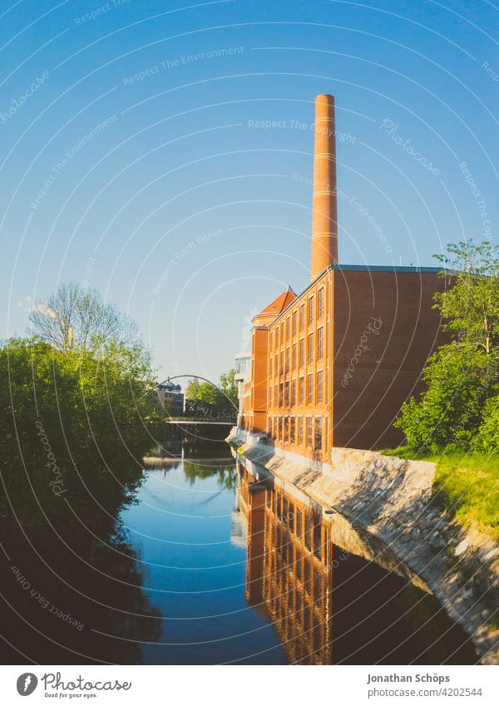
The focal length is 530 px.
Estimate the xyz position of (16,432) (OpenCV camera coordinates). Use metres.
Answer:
(-6.26, 2.14, 14.28)

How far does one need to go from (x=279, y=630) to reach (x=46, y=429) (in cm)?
846

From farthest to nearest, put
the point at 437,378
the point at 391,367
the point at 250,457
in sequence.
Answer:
the point at 250,457 > the point at 391,367 > the point at 437,378

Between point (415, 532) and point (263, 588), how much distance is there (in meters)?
5.99

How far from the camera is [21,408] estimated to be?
14.7 m

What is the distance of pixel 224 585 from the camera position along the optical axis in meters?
17.1

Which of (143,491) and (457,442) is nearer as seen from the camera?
(457,442)

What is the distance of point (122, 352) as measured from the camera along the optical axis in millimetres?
35312

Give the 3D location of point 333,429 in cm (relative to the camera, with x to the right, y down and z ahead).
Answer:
(561, 508, 3538)

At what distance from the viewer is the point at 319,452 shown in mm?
38031

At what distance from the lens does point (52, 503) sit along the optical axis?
48.3 feet

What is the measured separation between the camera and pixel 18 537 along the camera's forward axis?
46.8 ft

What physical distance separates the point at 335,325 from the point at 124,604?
2504 cm

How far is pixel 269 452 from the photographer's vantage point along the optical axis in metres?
59.2

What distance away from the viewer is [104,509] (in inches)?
781

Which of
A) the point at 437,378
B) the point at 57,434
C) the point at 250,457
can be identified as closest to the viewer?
the point at 57,434

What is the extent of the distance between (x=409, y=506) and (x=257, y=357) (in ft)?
161

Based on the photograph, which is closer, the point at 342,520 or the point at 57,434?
the point at 57,434

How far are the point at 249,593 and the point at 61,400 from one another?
27.7 feet

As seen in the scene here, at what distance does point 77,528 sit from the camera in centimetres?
1731

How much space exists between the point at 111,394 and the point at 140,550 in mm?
8274

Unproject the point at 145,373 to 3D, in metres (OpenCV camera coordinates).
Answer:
(-7.37, 1.47, 37.59)

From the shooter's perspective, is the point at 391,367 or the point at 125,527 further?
the point at 391,367
